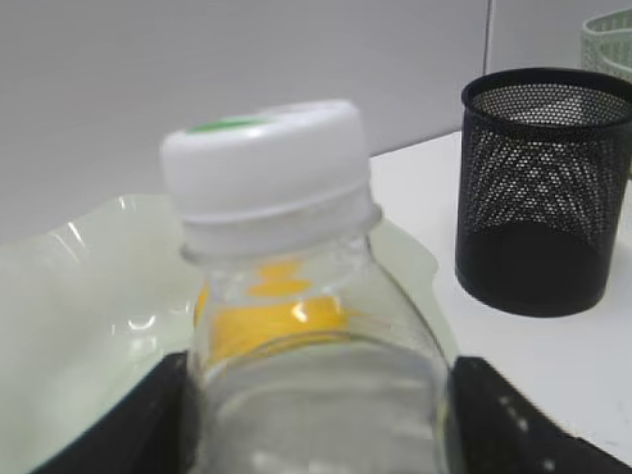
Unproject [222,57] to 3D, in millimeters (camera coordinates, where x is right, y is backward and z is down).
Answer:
(-60, -402, -115)

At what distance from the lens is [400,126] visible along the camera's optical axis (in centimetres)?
49.7

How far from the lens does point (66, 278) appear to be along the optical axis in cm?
30.2

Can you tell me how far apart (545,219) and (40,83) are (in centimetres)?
27.8

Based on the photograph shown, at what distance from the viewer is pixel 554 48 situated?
0.547 m

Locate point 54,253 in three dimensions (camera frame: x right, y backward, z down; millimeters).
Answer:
(-125, -302, 8)

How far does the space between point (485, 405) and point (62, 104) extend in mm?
334

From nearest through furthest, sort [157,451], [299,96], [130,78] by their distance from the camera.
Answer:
[157,451] → [130,78] → [299,96]

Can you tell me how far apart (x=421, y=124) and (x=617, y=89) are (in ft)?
0.704

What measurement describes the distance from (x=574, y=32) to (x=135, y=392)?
1.823 feet

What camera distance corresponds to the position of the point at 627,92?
296mm

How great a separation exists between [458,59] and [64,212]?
315 millimetres

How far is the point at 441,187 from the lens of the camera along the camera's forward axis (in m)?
0.431

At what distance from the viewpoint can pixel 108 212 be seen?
0.321 m

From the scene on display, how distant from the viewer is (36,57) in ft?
1.139

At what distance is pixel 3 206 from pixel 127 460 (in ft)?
1.099

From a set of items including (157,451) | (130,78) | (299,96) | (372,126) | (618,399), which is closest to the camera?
(157,451)

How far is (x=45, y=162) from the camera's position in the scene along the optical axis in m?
0.374

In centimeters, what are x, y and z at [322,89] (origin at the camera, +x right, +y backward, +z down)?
(0.5, -44.8, -10.6)

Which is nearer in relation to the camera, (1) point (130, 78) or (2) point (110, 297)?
(2) point (110, 297)

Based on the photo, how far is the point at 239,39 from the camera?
0.402m

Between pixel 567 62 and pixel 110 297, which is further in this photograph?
pixel 567 62

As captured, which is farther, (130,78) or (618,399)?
(130,78)
